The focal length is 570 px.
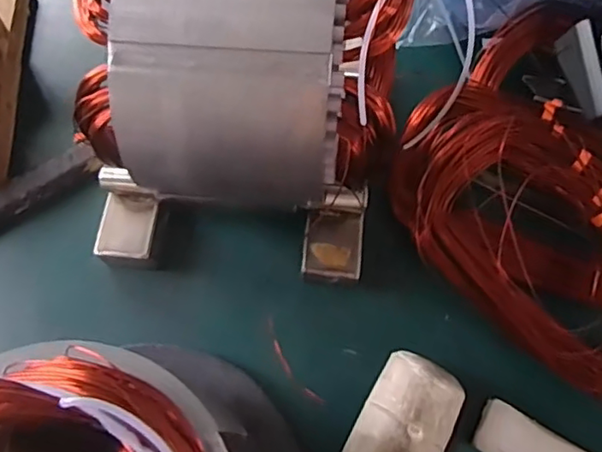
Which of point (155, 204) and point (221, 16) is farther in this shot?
point (155, 204)

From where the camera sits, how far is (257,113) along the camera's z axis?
260 millimetres

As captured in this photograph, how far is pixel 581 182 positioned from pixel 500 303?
0.322 ft

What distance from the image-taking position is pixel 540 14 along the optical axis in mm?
406

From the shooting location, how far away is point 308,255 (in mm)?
379

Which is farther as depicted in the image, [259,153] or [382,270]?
[382,270]

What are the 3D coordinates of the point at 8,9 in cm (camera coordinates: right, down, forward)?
(-24.8, -18.3, 46.4)

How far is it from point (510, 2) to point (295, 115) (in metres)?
0.234

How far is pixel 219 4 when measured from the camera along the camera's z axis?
247 mm

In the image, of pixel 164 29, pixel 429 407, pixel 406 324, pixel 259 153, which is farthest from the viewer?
pixel 406 324

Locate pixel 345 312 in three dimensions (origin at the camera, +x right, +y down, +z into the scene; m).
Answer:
(0.030, 0.055, 0.390)

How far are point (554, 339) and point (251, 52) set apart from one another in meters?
0.243

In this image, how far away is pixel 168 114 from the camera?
0.264 metres

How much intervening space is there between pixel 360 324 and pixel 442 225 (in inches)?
3.32

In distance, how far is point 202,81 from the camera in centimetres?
25.6

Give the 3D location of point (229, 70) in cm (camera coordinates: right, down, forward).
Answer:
(-3.3, -7.1, 25.3)

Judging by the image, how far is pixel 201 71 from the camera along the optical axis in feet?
0.833

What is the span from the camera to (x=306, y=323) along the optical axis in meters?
0.385

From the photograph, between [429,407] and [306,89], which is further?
[429,407]

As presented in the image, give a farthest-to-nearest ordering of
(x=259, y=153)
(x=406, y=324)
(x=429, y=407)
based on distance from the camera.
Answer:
(x=406, y=324)
(x=429, y=407)
(x=259, y=153)

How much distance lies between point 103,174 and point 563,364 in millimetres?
309

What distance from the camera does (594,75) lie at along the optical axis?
342 millimetres

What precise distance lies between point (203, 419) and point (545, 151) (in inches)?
11.07
